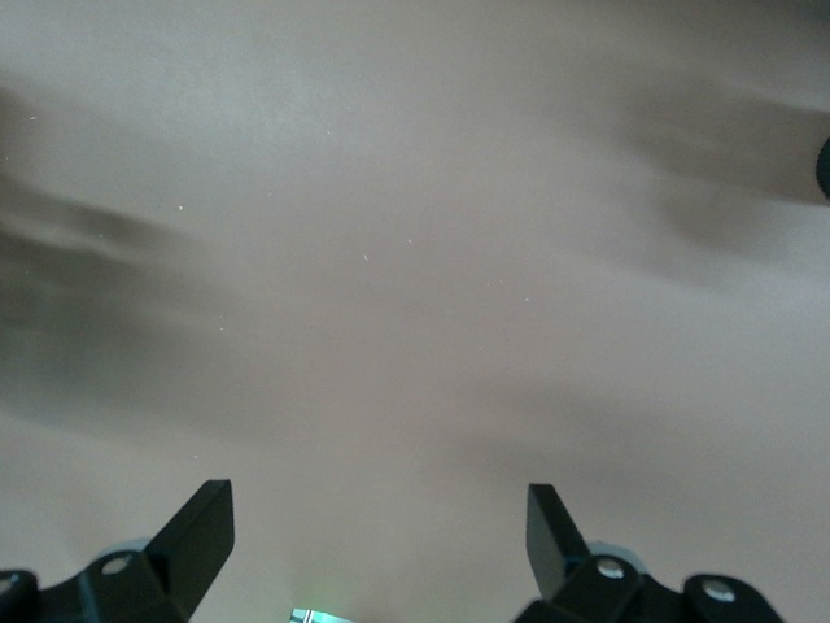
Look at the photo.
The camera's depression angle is 79 deg.
